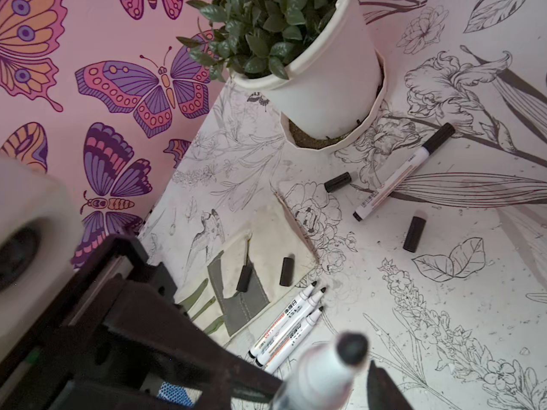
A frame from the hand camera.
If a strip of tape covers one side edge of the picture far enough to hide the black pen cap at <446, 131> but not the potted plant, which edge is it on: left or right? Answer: Right.
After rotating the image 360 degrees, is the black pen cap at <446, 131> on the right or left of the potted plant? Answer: Right.
